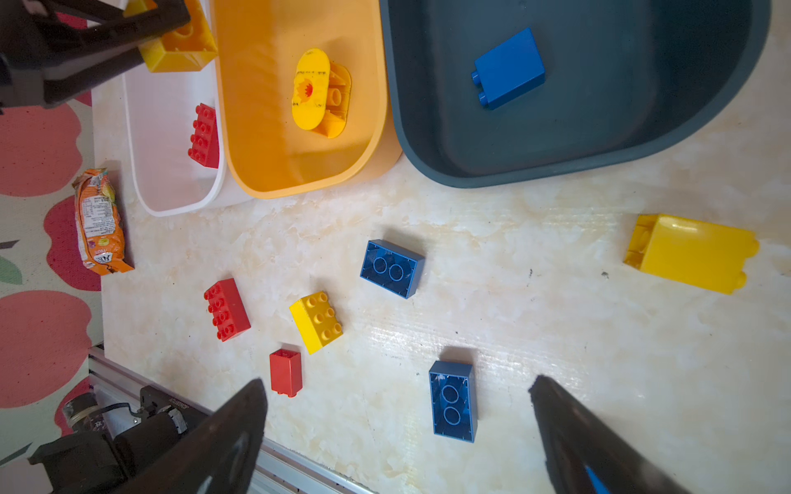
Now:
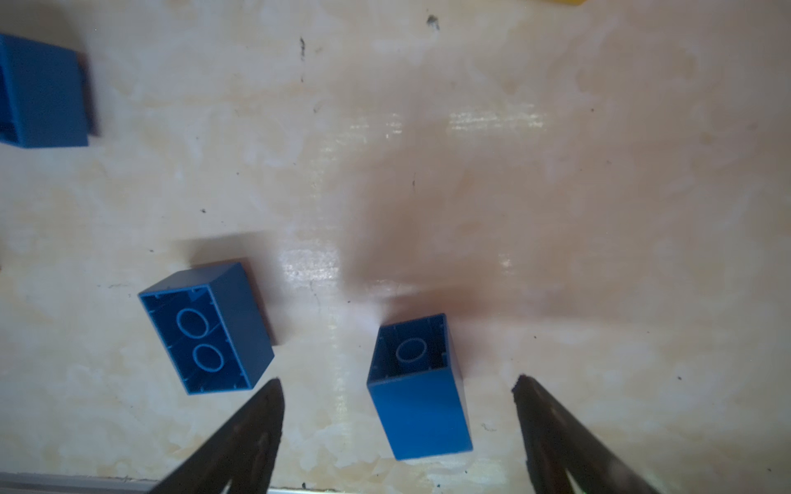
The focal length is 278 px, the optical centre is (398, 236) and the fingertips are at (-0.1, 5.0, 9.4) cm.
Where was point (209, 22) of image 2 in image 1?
[486, 254]
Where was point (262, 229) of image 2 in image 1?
[487, 350]
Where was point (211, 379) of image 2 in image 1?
[449, 429]
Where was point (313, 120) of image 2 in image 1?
[529, 304]
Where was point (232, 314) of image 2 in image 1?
[471, 395]
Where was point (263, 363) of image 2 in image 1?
[475, 429]
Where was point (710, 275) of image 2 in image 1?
out of view
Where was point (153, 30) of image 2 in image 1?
[459, 253]
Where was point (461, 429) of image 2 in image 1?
out of view
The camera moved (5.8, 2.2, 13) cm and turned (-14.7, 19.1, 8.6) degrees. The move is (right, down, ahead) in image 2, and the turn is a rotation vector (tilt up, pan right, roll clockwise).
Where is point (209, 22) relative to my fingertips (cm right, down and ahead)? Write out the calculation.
Match in image 1: (486, 254)
Lens distortion: small
Without the rotation = (486, 254) rotated by (14.7, -19.1, -8.6) degrees = (387, 176)
Parallax in x = 387 - 209 = 178 px
Pixels from centre = 387 - 398 = -11 px
Depth = (focal length * move right - pixels from centre * move ahead) / parallax = (278 * 5.8 - (-11) * 13) / 178 = (1612.4 - (-143)) / 178 = 1755.4 / 178 = 9.9 cm
Right of the camera ≈ -6.7 cm
Down from the camera ≈ -7.2 cm
From the fingertips = (right, down, depth) - fingertips = (-6.7, -7.2, 9.9) - (-0.1, 5.0, 9.4) = (-6.6, -12.2, 0.5) cm
If I closed now, would that point be between the fingertips? no
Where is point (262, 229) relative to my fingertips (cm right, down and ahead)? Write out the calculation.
Match in image 1: (487, 350)
Lens distortion: small
Without the rotation = (487, 350) rotated by (14.7, -19.1, -8.6) degrees = (398, 263)
Parallax in x = 398 - 262 = 136 px
Pixels from centre = 398 - 398 = 0 px
Depth = (focal length * move right - pixels from centre * move ahead) / parallax = (278 * 5.8 - 0 * 13) / 136 = (1612.4 - 0) / 136 = 1612.4 / 136 = 11.9 cm
Right of the camera = (x - centre x) * depth / focal length = (262 - 398) * 11.9 / 278 = -5.8 cm
Down from the camera = (y - centre y) * depth / focal length = (229 - 236) * 11.9 / 278 = -0.3 cm
From the fingertips = (right, down, depth) - fingertips = (-5.8, -0.3, 11.9) - (-0.1, 5.0, 9.4) = (-5.7, -5.3, 2.5) cm
If I closed now, would that point be between the fingertips? no
